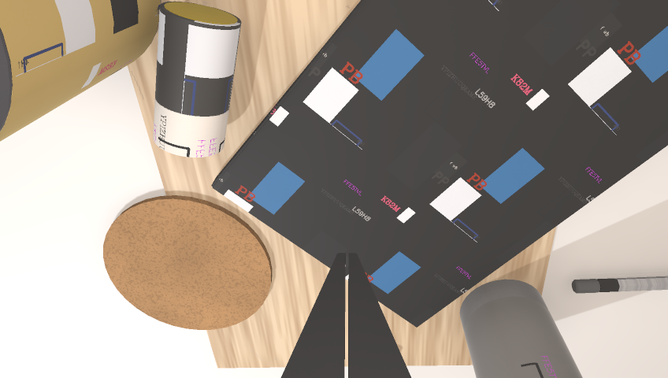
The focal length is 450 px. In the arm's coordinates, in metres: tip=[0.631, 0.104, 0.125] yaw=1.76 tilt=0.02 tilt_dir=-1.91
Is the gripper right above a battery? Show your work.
Battery: at (194, 78)
Spot straight below the gripper: (350, 149)
Gap right in the image ≈ -0.064 m
Gap up in the image ≈ 0.042 m
Image right, in the arm's axes = (cos(yaw), sin(yaw)) = (cos(1.76), sin(1.76)) = (-0.188, 0.982)
Image up, in the arm's axes = (-sin(yaw), cos(yaw)) = (-0.982, -0.188)
Move = gap right · image right + gap up · image up = -0.064 · (-0.188, 0.982) + 0.042 · (-0.982, -0.188) = (-0.029, -0.071) m
Target = tip + move = (0.631, 0.104) + (-0.029, -0.071) = (0.602, 0.033) m
Length of the move = √((-0.029)² + (-0.071)²) = 0.077 m
Lined up (within 0.02 m)? 0.077 ≥ 0.02, so no
